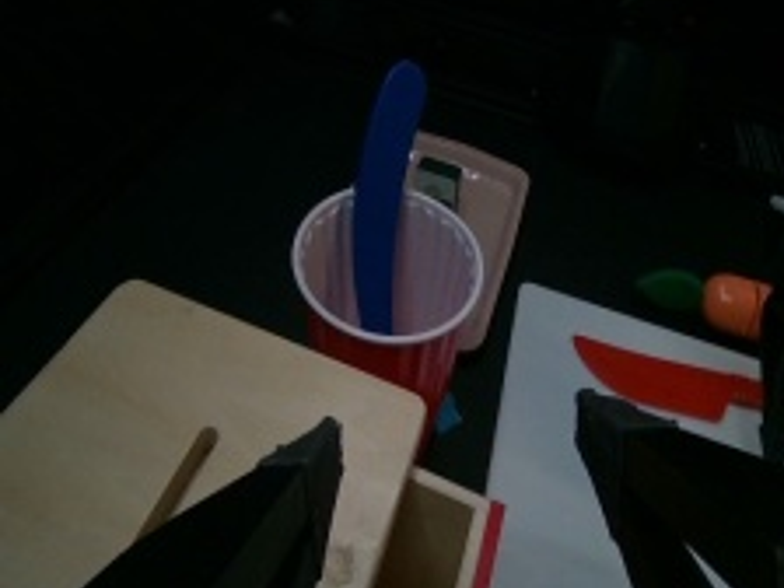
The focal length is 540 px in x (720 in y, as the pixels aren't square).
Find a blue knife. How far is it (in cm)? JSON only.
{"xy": [397, 155], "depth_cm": 29.4}
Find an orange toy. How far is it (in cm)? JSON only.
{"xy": [729, 299], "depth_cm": 40.9}
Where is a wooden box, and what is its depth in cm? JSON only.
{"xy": [176, 484], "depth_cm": 18.9}
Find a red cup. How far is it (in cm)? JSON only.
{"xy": [432, 274], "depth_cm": 31.3}
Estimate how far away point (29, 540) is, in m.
0.172
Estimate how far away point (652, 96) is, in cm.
52.8
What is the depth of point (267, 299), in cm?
39.4
